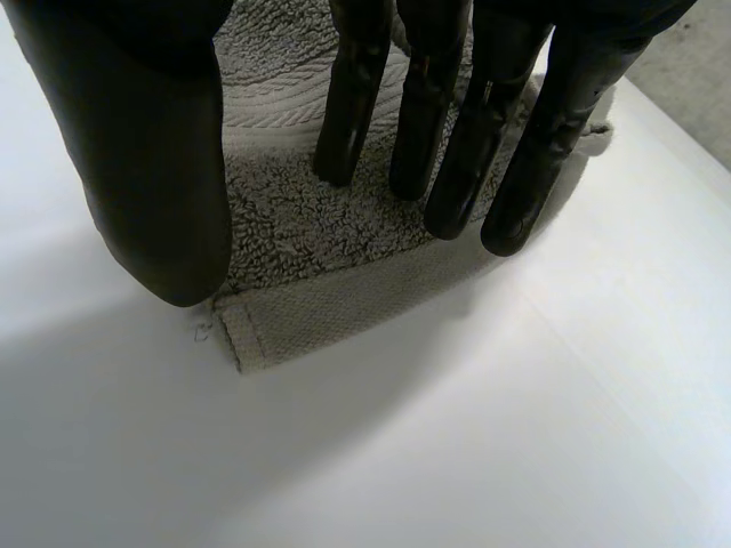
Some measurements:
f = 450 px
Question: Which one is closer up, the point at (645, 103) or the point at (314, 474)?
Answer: point at (314, 474)

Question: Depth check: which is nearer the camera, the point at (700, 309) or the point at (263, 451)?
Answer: point at (263, 451)

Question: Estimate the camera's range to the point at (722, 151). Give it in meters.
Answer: 0.542

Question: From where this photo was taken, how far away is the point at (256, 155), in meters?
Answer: 0.153

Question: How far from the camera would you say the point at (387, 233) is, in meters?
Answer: 0.155

